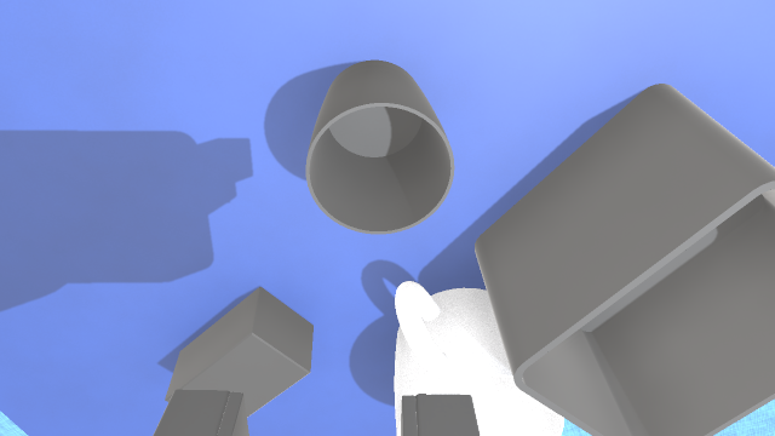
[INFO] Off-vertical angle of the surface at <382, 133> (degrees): 90 deg
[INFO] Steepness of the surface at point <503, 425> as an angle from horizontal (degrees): 87 deg
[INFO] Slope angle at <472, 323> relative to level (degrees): 86 deg
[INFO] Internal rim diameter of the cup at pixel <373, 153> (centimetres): 4.9 cm
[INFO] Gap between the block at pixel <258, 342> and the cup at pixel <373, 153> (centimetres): 8.6 cm
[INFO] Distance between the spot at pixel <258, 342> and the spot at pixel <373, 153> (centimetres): 10.2 cm
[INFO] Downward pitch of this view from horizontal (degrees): 57 deg
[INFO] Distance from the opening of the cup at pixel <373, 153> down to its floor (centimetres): 5.1 cm
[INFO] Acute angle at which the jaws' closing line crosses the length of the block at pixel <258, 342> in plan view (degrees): 43 deg
